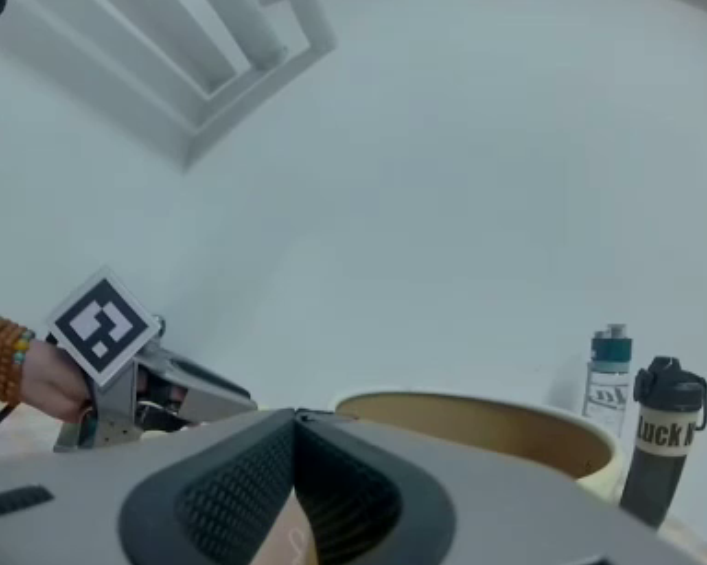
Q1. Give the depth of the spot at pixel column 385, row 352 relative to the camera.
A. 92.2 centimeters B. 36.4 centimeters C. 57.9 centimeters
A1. C

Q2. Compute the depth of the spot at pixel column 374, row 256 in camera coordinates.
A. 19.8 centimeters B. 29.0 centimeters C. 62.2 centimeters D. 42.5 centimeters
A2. C

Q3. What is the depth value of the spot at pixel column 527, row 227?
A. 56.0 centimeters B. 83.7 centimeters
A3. A

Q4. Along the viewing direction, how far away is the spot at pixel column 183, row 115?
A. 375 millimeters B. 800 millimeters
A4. B

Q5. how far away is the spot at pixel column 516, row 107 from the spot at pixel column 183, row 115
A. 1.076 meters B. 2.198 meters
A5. A

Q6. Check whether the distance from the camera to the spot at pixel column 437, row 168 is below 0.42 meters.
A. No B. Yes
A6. A

